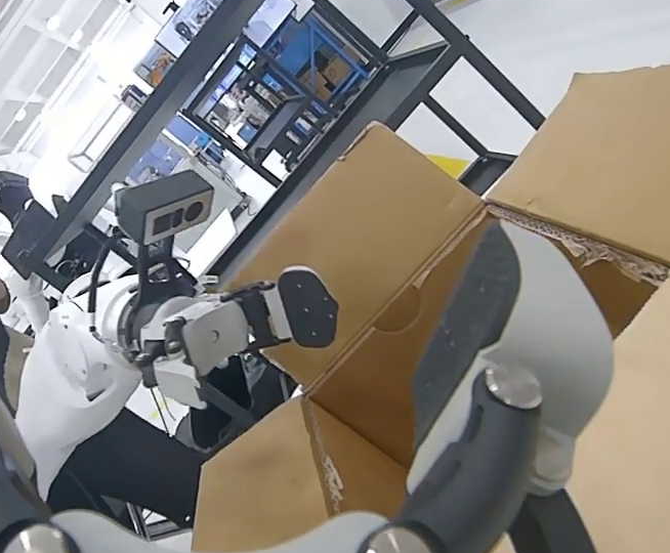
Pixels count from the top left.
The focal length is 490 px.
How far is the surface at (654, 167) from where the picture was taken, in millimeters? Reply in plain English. 307 millimetres or so.
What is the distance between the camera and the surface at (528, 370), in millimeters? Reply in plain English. Roughly 82 millimetres.
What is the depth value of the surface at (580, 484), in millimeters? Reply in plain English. The surface at (580, 484) sits about 246 millimetres away.
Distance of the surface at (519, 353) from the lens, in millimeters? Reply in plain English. The depth is 84 millimetres.
